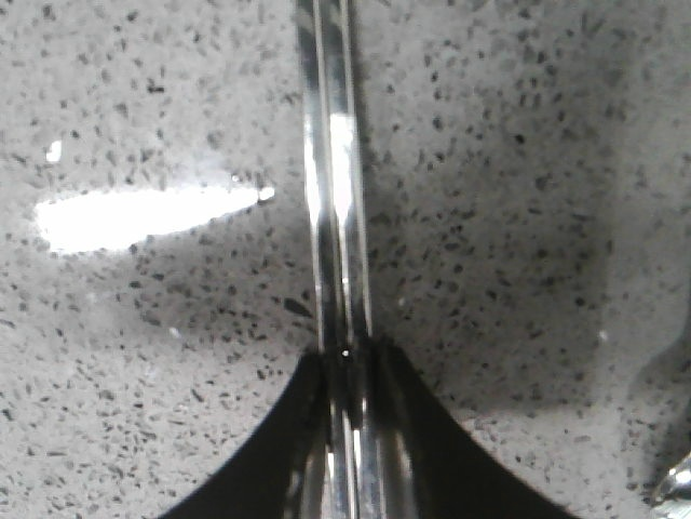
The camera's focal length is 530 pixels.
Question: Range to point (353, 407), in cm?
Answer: approx. 12.2 centimetres

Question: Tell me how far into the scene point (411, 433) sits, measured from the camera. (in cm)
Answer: approx. 8.0 centimetres

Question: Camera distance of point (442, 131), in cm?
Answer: approx. 10.4 centimetres

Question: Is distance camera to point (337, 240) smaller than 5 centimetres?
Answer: no

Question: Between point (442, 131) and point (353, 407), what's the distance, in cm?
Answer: approx. 6.4 centimetres

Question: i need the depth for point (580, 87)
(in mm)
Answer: approx. 101 millimetres

